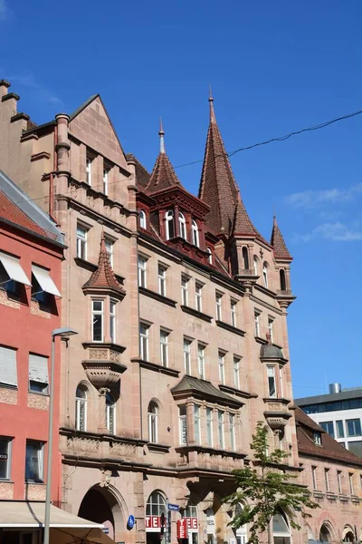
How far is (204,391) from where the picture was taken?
38.6 metres

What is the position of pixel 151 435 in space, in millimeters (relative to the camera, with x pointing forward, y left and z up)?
(36125, 1347, -7481)

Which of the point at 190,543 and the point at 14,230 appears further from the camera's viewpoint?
the point at 190,543

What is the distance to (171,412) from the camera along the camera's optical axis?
37562 mm

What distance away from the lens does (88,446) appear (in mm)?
31094

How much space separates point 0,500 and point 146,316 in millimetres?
12878

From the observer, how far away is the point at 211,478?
123ft

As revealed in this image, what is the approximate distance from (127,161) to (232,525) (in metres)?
18.7

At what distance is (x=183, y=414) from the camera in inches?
1492

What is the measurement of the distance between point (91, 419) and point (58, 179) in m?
10.2

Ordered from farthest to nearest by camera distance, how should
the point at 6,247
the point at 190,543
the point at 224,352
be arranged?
the point at 224,352
the point at 190,543
the point at 6,247

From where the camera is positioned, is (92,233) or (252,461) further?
(252,461)

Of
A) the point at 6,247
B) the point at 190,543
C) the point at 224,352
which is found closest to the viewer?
the point at 6,247

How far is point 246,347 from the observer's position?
46719 mm

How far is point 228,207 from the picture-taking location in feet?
176

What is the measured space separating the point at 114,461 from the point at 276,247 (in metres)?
25.9

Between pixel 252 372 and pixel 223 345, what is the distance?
9.95 feet

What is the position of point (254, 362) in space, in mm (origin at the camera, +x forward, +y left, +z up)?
(46688, -4366, -5330)

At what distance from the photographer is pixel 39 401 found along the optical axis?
29656 mm

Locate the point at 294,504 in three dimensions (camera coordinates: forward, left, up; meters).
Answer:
(37.88, -5.45, -11.15)

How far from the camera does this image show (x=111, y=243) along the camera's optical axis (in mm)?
36438

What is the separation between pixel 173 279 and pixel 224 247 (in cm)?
1033
